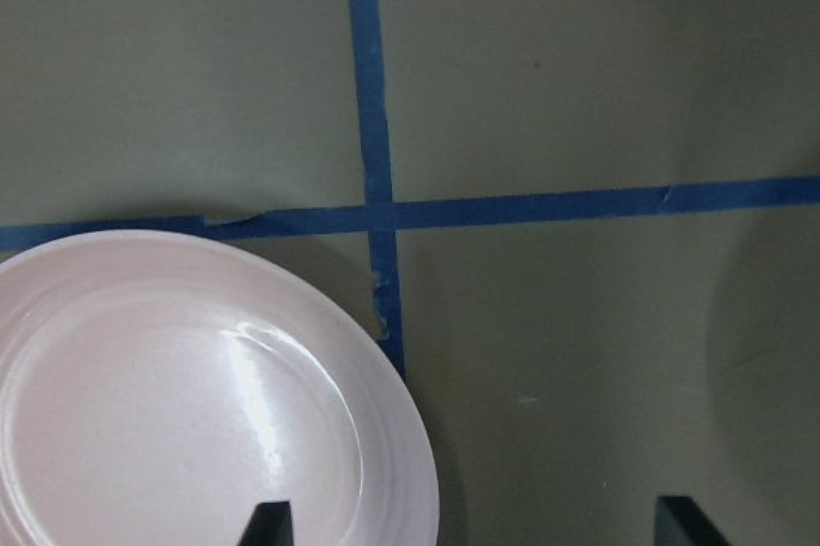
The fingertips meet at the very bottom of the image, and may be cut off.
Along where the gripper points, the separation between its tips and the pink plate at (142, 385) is 10.6 centimetres.
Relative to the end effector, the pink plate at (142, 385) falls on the left.
